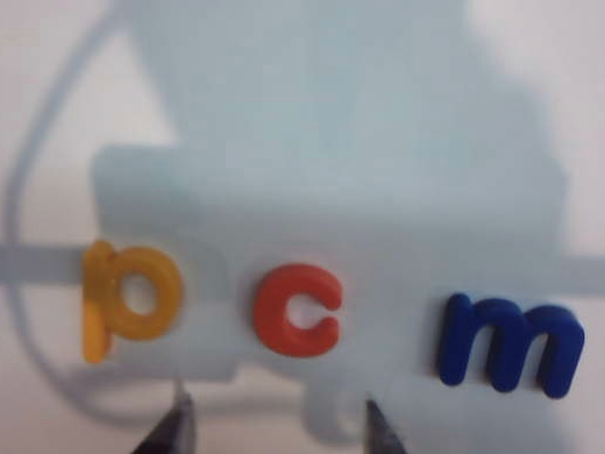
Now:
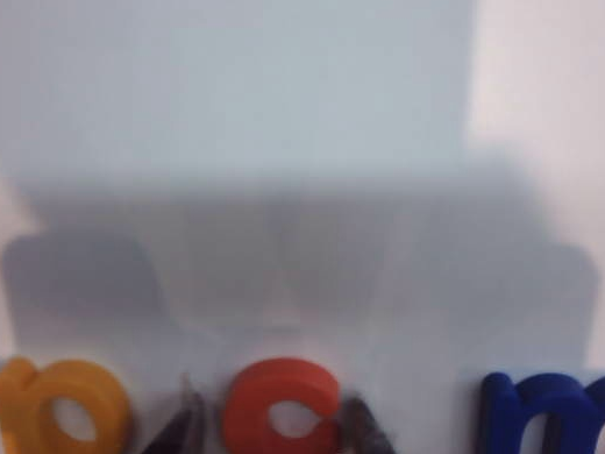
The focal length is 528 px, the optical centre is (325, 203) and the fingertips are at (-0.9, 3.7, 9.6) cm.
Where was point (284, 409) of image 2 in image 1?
[300, 299]
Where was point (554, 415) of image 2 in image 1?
[498, 328]
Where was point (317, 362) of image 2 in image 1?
[328, 269]
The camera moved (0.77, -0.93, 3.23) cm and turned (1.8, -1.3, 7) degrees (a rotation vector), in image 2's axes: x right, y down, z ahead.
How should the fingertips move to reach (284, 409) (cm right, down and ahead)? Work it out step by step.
In image 1: (300, 299)
Lens distortion: small
Corrected for the turn = (300, 299) rotated by (-1.8, 1.3, -7) degrees = (325, 318)
Shift in y = 318 − 409 = -91 px
Pixels from centre = 318 − 203 = 115 px
Depth = (focal length × move down − pixels from centre × move ahead) / shift = (528 × (-0.93) − 115 × 3.23) / (-91) = (-491.04 − 371.45) / (-91) = -862.49 / (-91) = 9.5 cm
Right of the camera = (x − centre x) × depth / focal length = (284 − 325) × 9.5 / 528 = -0.7 cm
Down from the camera = (y − centre y) × depth / focal length = (409 − 203) × 9.5 / 528 = 3.7 cm
Offset = (right, down, depth) − fingertips = (-0.7, 3.7, 9.5) − (-0.9, 3.7, 9.6) = (0.2, 0.0, -0.1) cm
Would closing now pinch that exact spot? yes
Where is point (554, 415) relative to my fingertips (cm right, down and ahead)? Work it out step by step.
In image 1: (498, 328)
Lens distortion: small
Corrected for the turn = (498, 328) rotated by (-1.8, 1.3, -7) degrees = (528, 324)
Shift in y = 324 − 415 = -91 px
Pixels from centre = 324 − 203 = 121 px
Depth = (focal length × move down − pixels from centre × move ahead) / shift = (528 × (-0.93) − 121 × 3.23) / (-91) = (-491.04 − 390.83) / (-91) = -881.87 / (-91) = 9.7 cm
Right of the camera = (x − centre x) × depth / focal length = (554 − 325) × 9.7 / 528 = 4.2 cm
Down from the camera = (y − centre y) × depth / focal length = (415 − 203) × 9.7 / 528 = 3.9 cm
Offset = (right, down, depth) − fingertips = (4.2, 3.9, 9.7) − (-0.9, 3.7, 9.6) = (5.1, 0.2, 0.1) cm
Would closing now pinch that exact spot? no
